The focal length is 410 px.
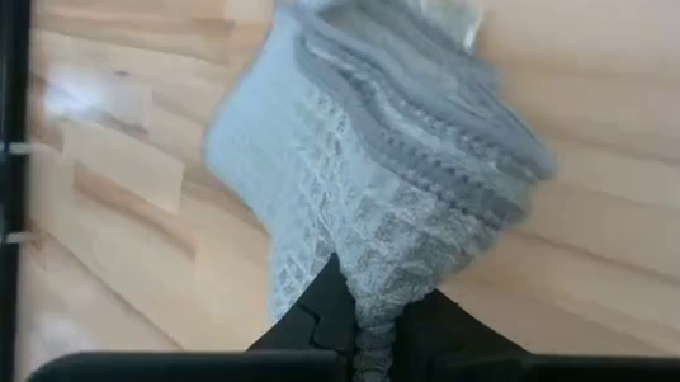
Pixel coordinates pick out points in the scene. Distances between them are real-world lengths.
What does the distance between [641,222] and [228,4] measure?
253 millimetres

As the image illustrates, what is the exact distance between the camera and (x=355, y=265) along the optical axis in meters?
0.08

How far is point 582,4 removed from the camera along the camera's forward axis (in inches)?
5.87

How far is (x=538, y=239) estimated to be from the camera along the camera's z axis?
6.23 inches

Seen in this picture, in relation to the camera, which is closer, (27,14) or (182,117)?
(182,117)

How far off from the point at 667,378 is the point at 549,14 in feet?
0.50

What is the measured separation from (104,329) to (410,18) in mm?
382

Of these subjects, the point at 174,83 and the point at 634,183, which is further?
the point at 174,83

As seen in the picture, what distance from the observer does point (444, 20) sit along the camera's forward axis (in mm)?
175

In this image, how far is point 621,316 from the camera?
14.2cm

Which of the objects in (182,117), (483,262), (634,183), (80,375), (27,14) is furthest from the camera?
(27,14)

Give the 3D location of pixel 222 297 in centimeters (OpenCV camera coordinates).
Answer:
(-7.9, 7.2, 27.4)

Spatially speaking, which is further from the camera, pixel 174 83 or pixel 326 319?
pixel 174 83

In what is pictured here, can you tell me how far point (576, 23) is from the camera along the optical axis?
0.494 ft

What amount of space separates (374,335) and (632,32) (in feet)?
0.46

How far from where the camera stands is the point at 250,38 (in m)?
0.26

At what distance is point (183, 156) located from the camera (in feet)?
0.98

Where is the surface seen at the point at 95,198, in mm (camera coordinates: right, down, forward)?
(-232, 7, 384)

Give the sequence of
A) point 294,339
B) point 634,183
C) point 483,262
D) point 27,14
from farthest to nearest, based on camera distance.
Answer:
point 27,14 → point 483,262 → point 634,183 → point 294,339

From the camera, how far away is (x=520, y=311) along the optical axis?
162 mm

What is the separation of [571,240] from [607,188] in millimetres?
22

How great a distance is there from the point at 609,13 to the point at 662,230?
0.250 feet

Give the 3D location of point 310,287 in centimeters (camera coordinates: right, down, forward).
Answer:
(-0.6, 2.0, 8.3)
